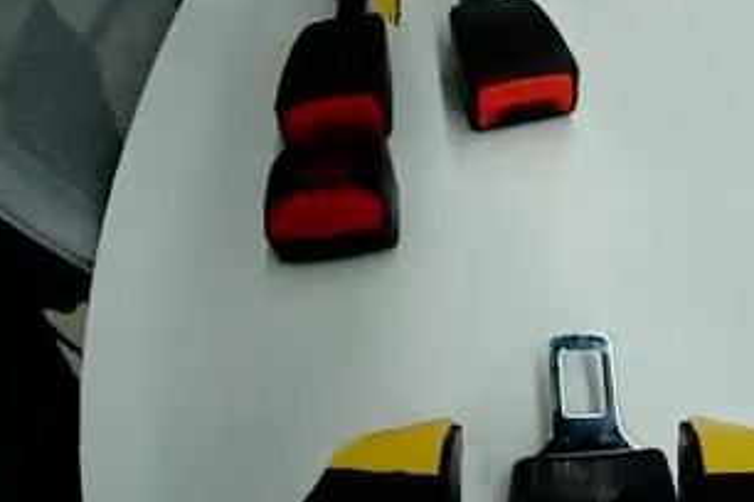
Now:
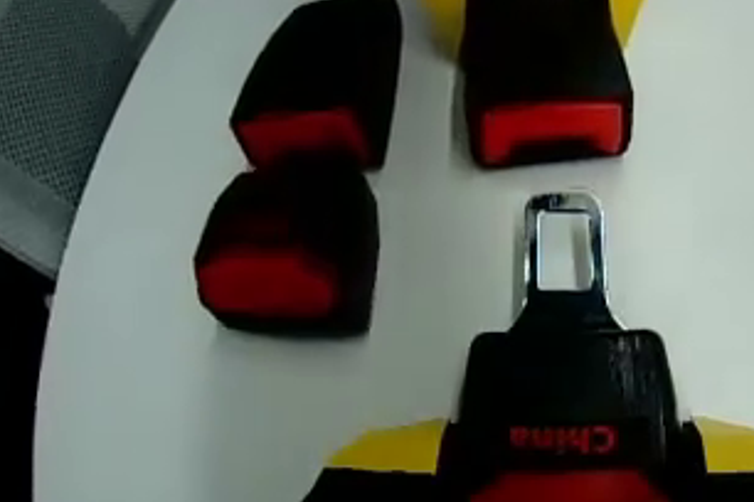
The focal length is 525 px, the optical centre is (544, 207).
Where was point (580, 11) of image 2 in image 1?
[526, 18]
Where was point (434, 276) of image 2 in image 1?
[442, 211]
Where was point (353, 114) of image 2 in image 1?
[372, 95]
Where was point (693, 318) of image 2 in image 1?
[631, 223]
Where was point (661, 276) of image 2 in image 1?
[605, 198]
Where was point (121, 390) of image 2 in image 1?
[179, 337]
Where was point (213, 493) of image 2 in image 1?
[278, 400]
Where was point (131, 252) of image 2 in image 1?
[174, 226]
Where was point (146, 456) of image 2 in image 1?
[210, 386]
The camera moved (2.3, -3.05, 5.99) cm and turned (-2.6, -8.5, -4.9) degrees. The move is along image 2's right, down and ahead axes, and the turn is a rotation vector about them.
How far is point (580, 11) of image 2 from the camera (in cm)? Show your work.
Match in image 1: (526, 18)
Lens distortion: too large to triangulate
Depth ≈ 16.7 cm
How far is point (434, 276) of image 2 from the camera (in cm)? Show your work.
Match in image 1: (442, 211)
Lens distortion: small
Without the rotation = (442, 211) rotated by (2.6, 8.5, 4.9) degrees = (522, 182)
Disparity in y = 182 - 276 = -94 px
Pixels from centre = 182 - 207 = -25 px
Depth = (focal length · move down - pixels from centre · move ahead) / disparity = (525 · (-3.05) - (-25) · 5.99) / (-94) = (-1601.25 - (-149.75)) / (-94) = -1451.5 / (-94) = 15.4 cm
